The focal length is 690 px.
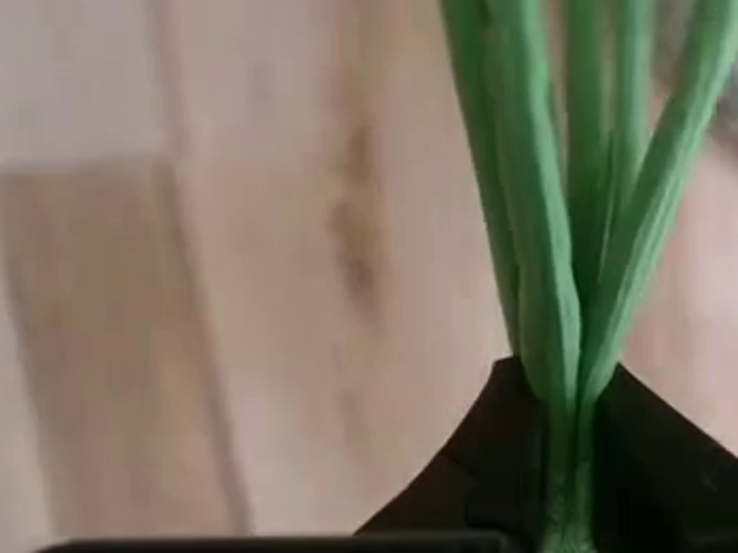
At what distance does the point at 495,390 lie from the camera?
92 mm

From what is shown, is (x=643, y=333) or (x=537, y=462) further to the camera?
(x=643, y=333)

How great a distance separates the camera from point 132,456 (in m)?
0.179

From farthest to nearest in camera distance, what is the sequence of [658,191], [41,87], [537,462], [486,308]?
[486,308] > [41,87] > [658,191] > [537,462]

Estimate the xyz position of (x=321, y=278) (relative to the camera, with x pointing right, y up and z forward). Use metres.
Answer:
(-0.011, -0.001, 0.183)

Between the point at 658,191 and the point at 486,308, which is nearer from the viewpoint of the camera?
the point at 658,191

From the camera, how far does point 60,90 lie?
169 millimetres

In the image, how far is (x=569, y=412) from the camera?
8.5cm

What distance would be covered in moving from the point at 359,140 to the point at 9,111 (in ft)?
0.255

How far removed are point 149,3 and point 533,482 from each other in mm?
150

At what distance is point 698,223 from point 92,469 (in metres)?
0.180

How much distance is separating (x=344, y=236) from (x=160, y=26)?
65 mm

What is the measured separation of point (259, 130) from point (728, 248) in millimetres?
146

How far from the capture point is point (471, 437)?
3.06 inches

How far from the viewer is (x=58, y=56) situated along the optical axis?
0.553 ft

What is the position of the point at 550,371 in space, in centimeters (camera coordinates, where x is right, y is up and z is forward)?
(2.5, -1.3, 9.0)

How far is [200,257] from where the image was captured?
178 millimetres

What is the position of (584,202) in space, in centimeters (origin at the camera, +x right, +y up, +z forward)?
(3.1, 1.1, 9.6)

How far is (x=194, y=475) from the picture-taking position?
0.597ft

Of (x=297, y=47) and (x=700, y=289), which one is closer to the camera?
(x=297, y=47)

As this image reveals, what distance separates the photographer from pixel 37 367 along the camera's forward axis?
0.570 ft

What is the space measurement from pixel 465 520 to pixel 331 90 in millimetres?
139

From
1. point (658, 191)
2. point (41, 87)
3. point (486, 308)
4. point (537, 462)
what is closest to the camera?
point (537, 462)
